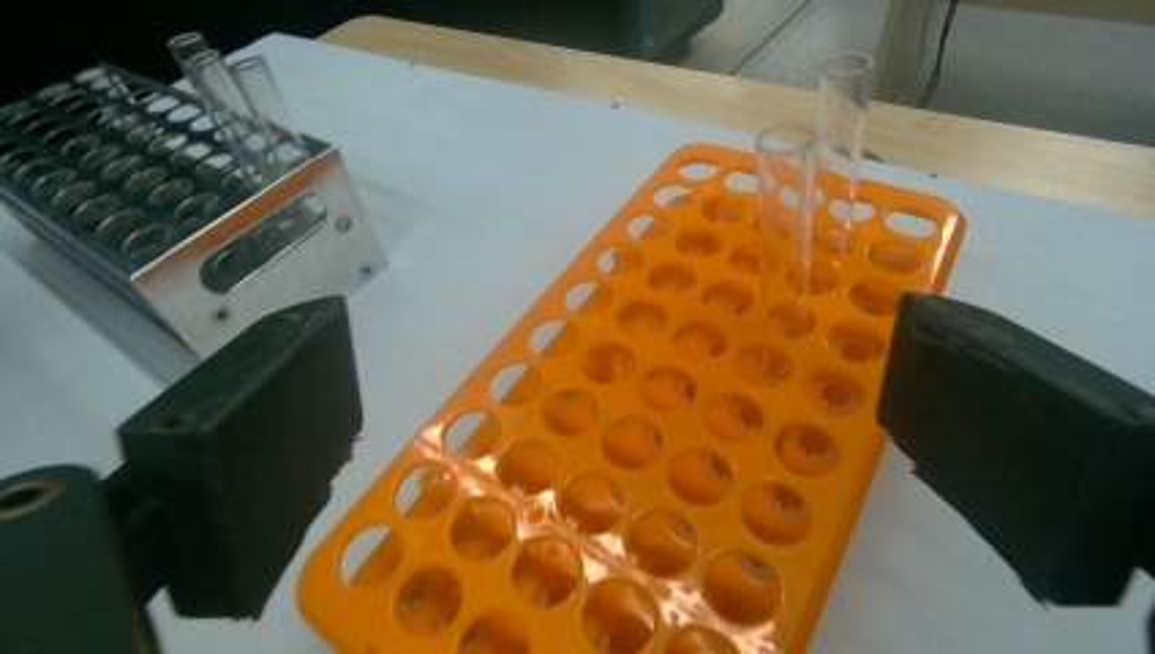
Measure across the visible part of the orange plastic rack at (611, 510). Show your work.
Physical span ≈ 12.2 cm
Opposite edges: (481, 365), (859, 506)
Span in the image = √((859 - 481)² + (506 - 365)²) = 403 px
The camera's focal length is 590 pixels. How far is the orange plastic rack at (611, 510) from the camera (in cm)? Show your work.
Distance from the camera = focal length · physical span / span in the image = 590 · 12.2 / 403 = 17.9 cm
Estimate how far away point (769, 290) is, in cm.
19.6
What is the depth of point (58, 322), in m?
0.325
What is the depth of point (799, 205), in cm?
16.4
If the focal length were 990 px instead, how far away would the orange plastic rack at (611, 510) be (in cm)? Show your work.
Distance from the camera = focal length · physical span / span in the image = 990 · 12.2 / 403 = 30.0 cm
